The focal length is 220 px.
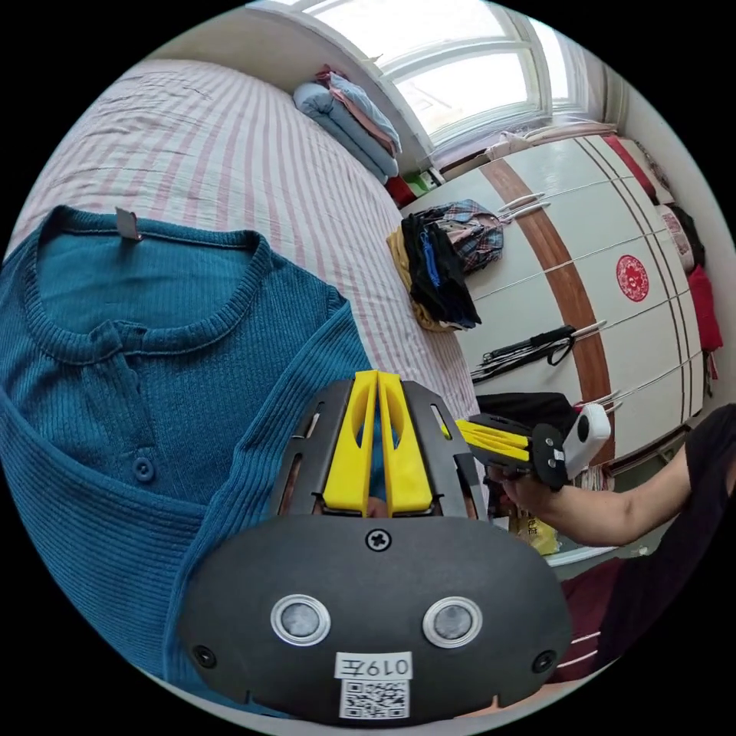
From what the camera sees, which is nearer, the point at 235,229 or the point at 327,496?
the point at 327,496

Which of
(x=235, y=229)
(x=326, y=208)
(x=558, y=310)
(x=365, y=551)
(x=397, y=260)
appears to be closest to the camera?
(x=365, y=551)

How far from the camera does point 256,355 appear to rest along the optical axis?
0.184 meters

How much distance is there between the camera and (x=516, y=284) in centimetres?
125.8

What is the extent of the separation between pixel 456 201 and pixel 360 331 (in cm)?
179.1

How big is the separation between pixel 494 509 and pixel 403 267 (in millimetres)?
2330

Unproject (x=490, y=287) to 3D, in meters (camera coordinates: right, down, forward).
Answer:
(0.853, -0.622, 1.367)

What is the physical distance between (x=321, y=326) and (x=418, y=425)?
0.203 meters

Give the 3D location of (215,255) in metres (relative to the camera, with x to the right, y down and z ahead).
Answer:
(-0.158, -0.117, 0.163)

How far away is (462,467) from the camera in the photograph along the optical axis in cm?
7.1

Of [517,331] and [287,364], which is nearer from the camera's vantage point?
[287,364]

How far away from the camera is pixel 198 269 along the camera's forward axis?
0.479 feet

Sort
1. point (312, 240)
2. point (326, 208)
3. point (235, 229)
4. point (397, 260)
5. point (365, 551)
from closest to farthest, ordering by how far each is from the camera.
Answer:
point (365, 551), point (235, 229), point (312, 240), point (326, 208), point (397, 260)

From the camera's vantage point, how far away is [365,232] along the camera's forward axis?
0.493 meters

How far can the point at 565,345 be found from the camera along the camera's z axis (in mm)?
1120

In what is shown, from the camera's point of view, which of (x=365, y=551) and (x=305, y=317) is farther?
(x=305, y=317)

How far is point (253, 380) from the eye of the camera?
0.175 meters

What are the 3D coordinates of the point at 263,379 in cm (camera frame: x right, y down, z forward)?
(-10.0, 0.6, 18.3)

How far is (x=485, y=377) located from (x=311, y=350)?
5.059 feet

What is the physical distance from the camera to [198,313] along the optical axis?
0.466ft

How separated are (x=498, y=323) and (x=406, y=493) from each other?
64.80 inches

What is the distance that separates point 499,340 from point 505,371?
0.749 feet

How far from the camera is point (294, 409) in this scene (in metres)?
0.193
